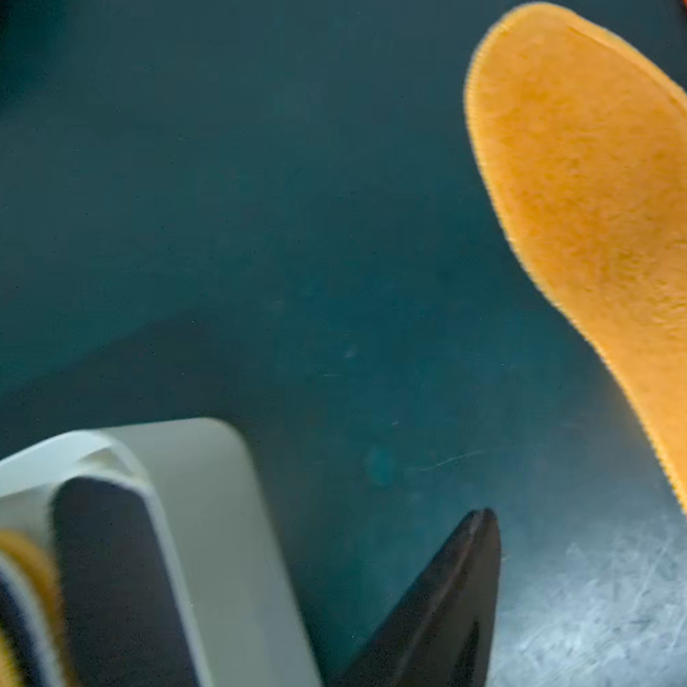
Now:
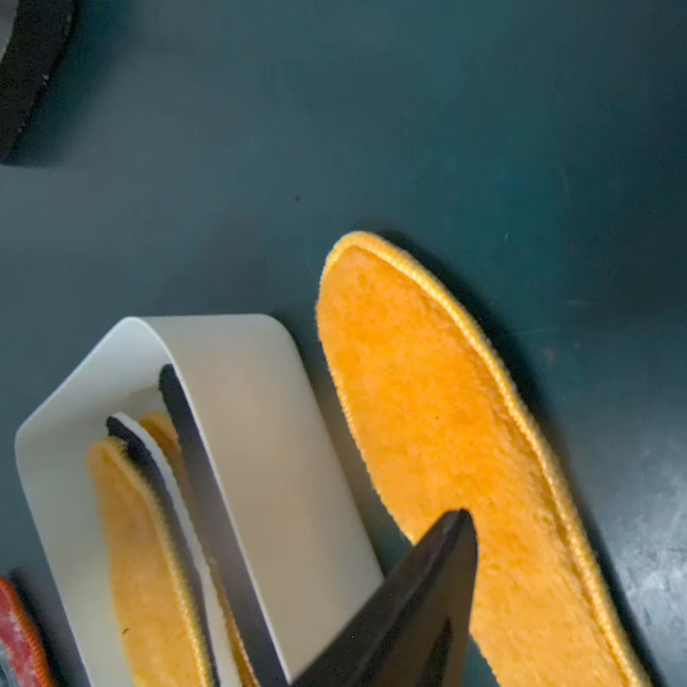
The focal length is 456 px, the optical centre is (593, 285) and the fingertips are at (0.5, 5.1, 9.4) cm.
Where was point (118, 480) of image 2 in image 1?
out of view
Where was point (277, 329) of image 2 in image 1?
[232, 439]
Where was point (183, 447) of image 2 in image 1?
[63, 573]
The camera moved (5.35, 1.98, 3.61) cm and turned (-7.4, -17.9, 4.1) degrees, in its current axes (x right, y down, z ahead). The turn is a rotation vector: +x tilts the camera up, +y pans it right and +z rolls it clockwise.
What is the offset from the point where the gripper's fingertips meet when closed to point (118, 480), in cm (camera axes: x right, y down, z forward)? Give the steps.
Match in image 1: out of view, so can't triangulate
Depth ≈ 21.0 cm
Right of the camera ≈ -22.0 cm
Down from the camera ≈ 8.4 cm
From the fingertips = (right, down, depth) - fingertips = (-22.0, 8.4, 21.0) - (0.5, 5.1, 9.4) = (-22.5, 3.3, 11.6) cm
Between the fingers? no
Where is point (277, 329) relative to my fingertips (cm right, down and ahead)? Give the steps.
Match in image 1: (232, 439)
Lens distortion: small
Corrected for the turn = (232, 439) rotated by (7.4, 17.9, -4.1) degrees = (437, 373)
Disparity in x = 437 - 277 = 160 px
Pixels from centre = 437 - 593 = -156 px
Depth = (focal length * move right - pixels from centre * move ahead) / disparity = (456 * 5.35 - (-156) * 3.61) / 160 = (2439.6 - (-563.16)) / 160 = 3002.76 / 160 = 18.8 cm
Right of the camera = (x - centre x) * depth / focal length = (277 - 593) * 18.8 / 456 = -13.0 cm
Down from the camera = (y - centre y) * depth / focal length = (329 - 285) * 18.8 / 456 = 1.8 cm
From the fingertips = (right, down, depth) - fingertips = (-13.0, 1.8, 18.8) - (0.5, 5.1, 9.4) = (-13.5, -3.3, 9.4) cm
Between the fingers? no
